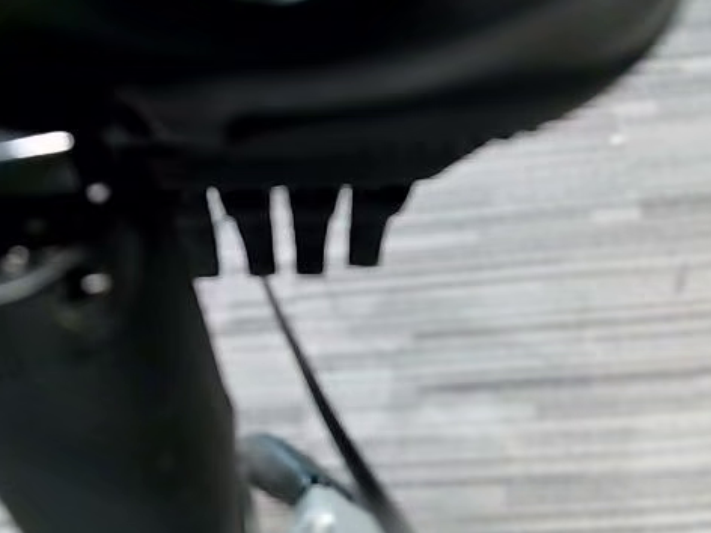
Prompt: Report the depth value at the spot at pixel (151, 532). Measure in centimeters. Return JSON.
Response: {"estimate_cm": 7}

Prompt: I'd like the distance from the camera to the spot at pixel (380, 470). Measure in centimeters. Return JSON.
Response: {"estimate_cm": 56}

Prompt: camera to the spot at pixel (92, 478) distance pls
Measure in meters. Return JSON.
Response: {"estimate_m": 0.07}

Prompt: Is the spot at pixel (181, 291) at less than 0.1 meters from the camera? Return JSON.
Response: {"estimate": true}

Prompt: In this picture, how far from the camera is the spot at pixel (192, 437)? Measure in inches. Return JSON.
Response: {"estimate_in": 3}

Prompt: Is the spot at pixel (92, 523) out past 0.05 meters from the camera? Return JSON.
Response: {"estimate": true}

